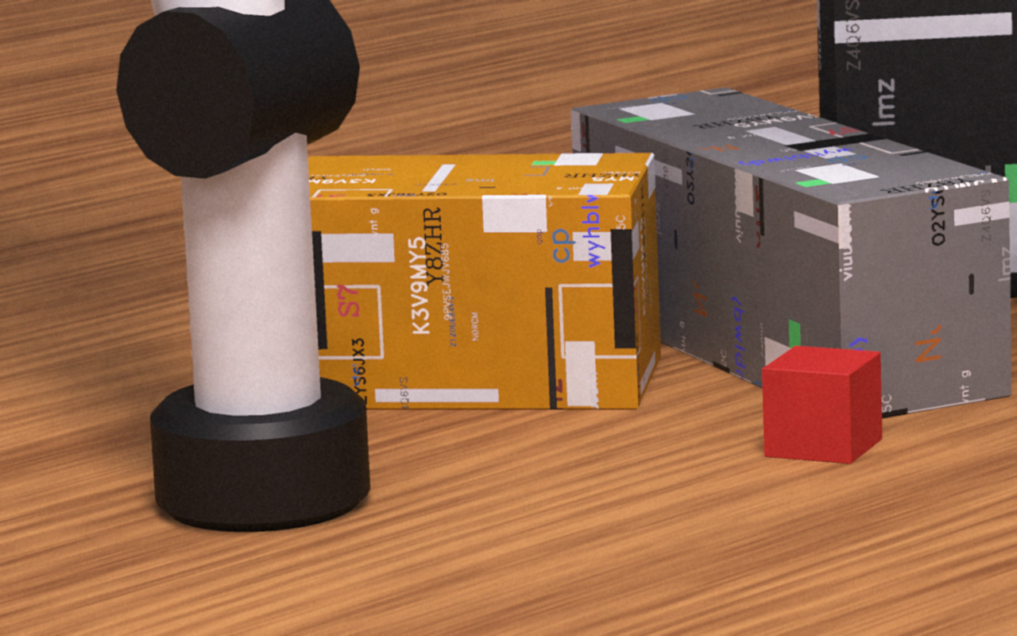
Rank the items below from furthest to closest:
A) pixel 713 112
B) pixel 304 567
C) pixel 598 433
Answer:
pixel 713 112 > pixel 598 433 > pixel 304 567

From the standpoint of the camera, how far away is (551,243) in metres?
1.404

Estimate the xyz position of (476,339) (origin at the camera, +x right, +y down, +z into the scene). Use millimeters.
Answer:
(-11, 7, 1416)

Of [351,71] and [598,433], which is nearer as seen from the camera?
[351,71]

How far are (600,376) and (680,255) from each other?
82mm

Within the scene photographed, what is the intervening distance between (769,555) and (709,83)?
0.757 m

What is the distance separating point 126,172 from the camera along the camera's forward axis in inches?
72.22

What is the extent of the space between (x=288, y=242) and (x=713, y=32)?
854mm

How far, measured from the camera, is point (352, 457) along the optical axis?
4.271 ft

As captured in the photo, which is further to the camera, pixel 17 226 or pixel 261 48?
pixel 17 226

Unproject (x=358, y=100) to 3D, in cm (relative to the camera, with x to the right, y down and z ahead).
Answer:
(-7.2, -10.4, 197.6)

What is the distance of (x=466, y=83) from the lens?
2.008 m

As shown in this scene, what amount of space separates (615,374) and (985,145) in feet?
0.660

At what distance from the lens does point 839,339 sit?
4.518 feet

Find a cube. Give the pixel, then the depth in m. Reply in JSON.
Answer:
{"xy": [822, 404], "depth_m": 1.338}

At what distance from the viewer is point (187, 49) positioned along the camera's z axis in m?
1.262

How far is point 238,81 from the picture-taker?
1254 millimetres

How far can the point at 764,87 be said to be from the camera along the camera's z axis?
1.965 metres
